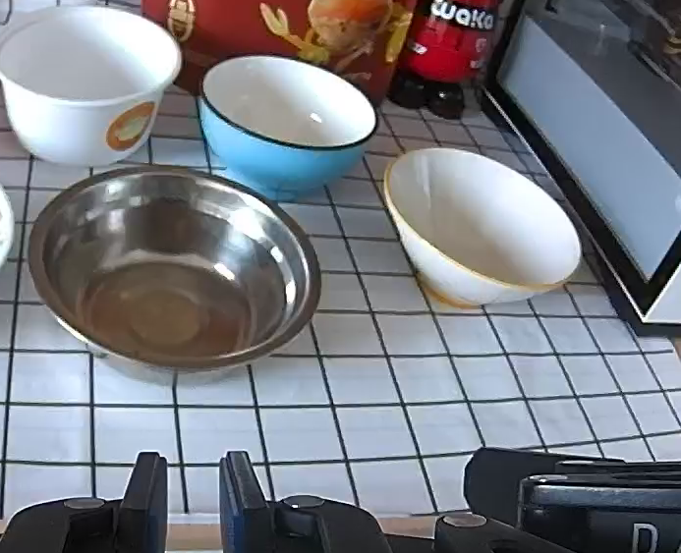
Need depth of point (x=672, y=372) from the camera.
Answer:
Point (x=672, y=372) has a depth from the camera of 574 millimeters.
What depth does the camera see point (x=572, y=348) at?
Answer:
The camera is separated from point (x=572, y=348) by 557 millimeters.
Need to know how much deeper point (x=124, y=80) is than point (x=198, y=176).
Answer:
The distance from the camera to point (x=124, y=80) exceeds that to point (x=198, y=176) by 94 millimeters.
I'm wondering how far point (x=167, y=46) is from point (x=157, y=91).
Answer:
The actual distance between point (x=157, y=91) and point (x=167, y=46) is close to 61 millimeters.
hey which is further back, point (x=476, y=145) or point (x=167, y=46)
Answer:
Between point (x=476, y=145) and point (x=167, y=46), the more distant from the lens is point (x=476, y=145).
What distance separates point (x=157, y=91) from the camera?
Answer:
The photo places point (x=157, y=91) at a depth of 515 millimeters.
